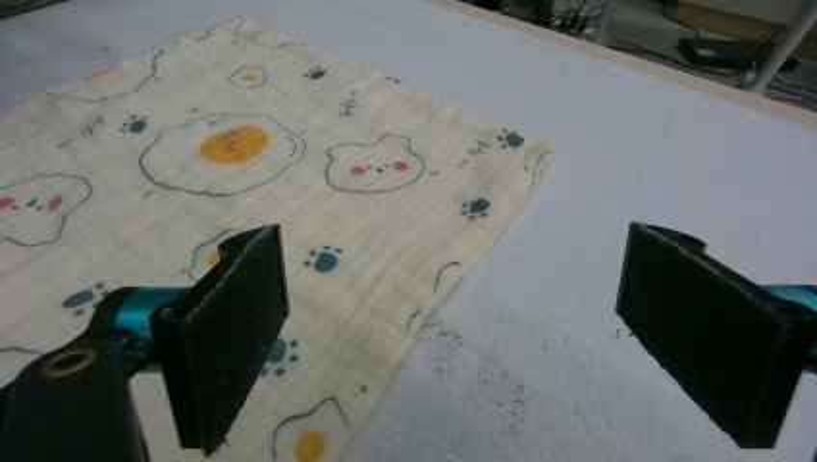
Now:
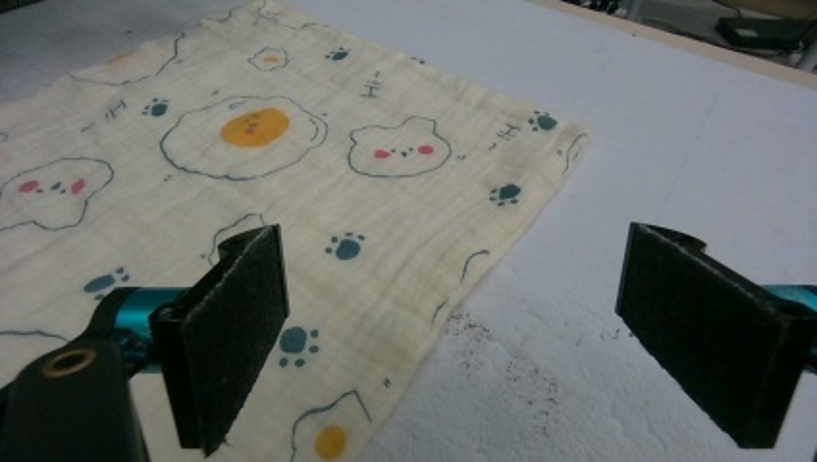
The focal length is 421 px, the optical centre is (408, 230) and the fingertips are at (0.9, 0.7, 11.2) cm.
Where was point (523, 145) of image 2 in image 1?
[493, 162]
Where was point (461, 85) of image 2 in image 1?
[434, 104]
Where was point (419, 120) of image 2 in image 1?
[393, 137]
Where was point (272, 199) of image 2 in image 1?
[251, 214]
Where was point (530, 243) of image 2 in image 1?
[499, 254]
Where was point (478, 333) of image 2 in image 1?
[450, 340]
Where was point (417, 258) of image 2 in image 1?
[392, 270]
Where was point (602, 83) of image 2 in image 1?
[566, 103]
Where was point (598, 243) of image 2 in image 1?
[562, 253]
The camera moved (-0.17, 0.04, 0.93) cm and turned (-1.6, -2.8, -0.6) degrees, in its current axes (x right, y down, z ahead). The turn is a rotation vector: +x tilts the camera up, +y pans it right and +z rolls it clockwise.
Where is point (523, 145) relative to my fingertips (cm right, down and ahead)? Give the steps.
Match in image 1: (493, 162)
Lens distortion: small
Without the rotation = (493, 162) rotated by (1.6, 2.8, 0.6) degrees = (516, 150)
Shift in x = 516 - 523 = -7 px, too small to triangulate
Depth ~ 23.0 cm
Right of the camera = (x - centre x) * depth / focal length = (523 - 408) * 23.0 / 421 = 6.3 cm
Down from the camera = (y - centre y) * depth / focal length = (145 - 230) * 23.0 / 421 = -4.6 cm
From the fingertips = (right, down, depth) - fingertips = (6.3, -4.6, 23.0) - (0.9, 0.7, 11.2) = (5.4, -5.3, 11.8) cm
Between the fingers? no
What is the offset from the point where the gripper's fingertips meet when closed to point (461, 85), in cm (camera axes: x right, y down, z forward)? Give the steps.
Match in image 1: (434, 104)
Lens distortion: small
Without the rotation = (434, 104) rotated by (1.6, 2.8, 0.6) degrees = (456, 91)
Shift in y = 91 - 85 = 6 px, too small to triangulate
Depth ~ 26.7 cm
Right of the camera = (x - centre x) * depth / focal length = (461 - 408) * 26.7 / 421 = 3.4 cm
Down from the camera = (y - centre y) * depth / focal length = (85 - 230) * 26.7 / 421 = -9.2 cm
From the fingertips = (right, down, depth) - fingertips = (3.4, -9.2, 26.7) - (0.9, 0.7, 11.2) = (2.5, -9.9, 15.5) cm
Between the fingers? no
